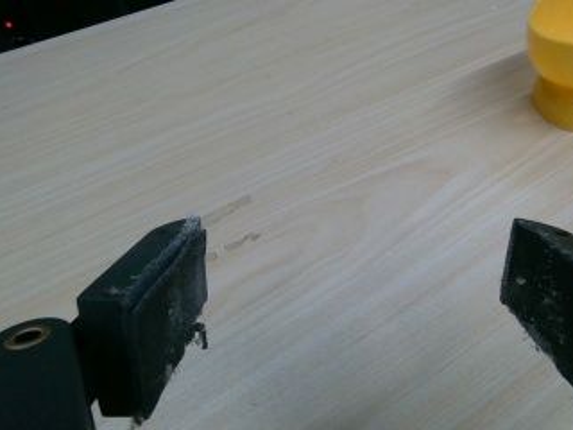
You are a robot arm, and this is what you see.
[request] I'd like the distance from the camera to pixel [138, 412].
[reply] approximately 72mm
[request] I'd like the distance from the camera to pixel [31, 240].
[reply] approximately 225mm
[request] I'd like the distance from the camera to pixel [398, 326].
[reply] approximately 163mm
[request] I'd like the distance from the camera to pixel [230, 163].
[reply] approximately 241mm
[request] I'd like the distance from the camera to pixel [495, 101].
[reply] approximately 245mm
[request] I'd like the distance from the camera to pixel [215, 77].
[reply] approximately 304mm
